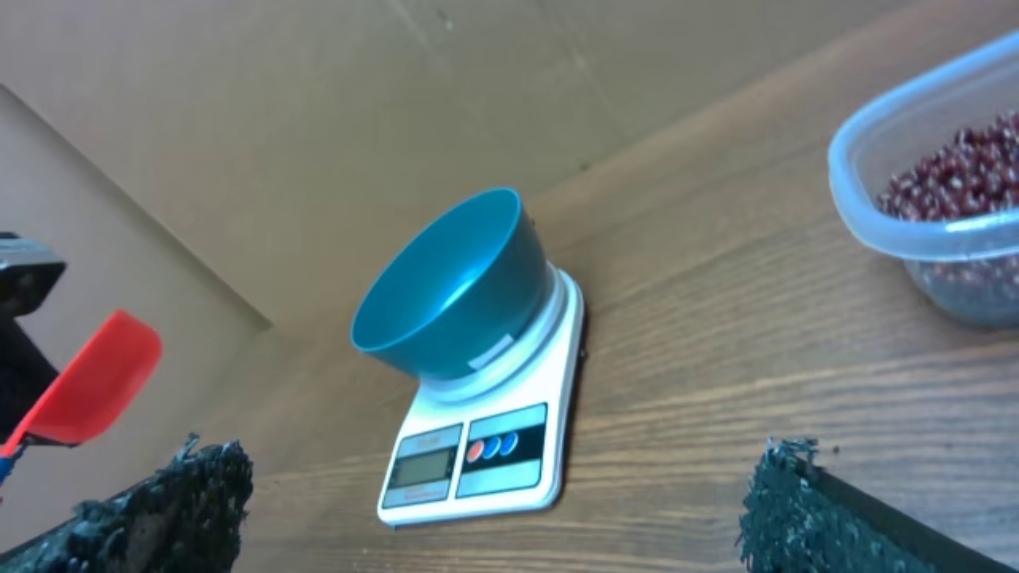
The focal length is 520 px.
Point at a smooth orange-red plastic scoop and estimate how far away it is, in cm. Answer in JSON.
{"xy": [80, 406], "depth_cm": 23.9}
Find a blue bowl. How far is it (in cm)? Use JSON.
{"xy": [437, 287], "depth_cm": 46.8}
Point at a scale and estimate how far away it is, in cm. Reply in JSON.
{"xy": [475, 462], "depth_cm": 33.6}
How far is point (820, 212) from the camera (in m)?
0.330
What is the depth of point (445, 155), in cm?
66.9
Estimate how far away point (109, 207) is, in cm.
88.1
